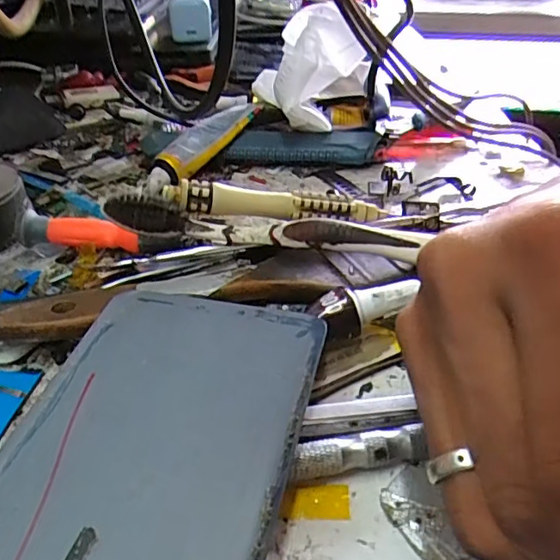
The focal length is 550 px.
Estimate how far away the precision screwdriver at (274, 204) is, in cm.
22.1
